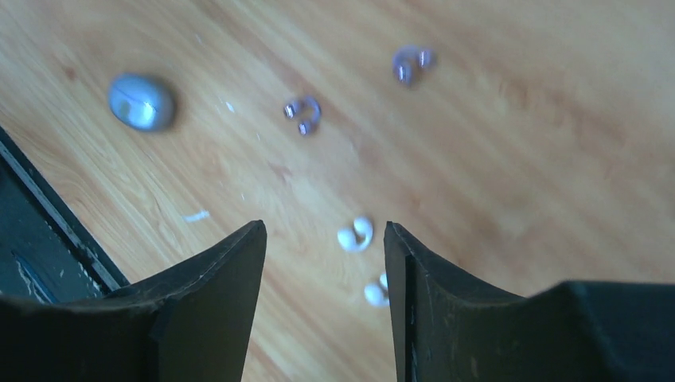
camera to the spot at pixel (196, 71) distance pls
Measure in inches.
Estimated at 12.0 inches.
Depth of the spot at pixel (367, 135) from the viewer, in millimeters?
Somewhere near 262 millimeters.
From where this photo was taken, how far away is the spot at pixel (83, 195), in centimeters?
Roughly 36.0 centimeters from the viewpoint.
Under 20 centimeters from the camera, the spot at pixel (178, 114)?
Nope
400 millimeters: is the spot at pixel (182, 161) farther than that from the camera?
Nope
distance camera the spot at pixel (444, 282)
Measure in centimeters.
Its depth is about 7.7 centimeters.
